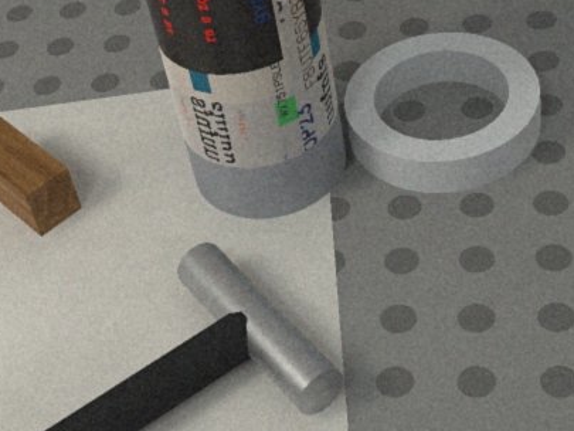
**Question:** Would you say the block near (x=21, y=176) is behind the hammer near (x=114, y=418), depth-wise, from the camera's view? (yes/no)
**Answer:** yes

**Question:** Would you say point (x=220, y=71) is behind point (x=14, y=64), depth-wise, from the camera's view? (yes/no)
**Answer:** no

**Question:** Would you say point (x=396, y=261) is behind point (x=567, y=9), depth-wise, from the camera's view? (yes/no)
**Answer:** no

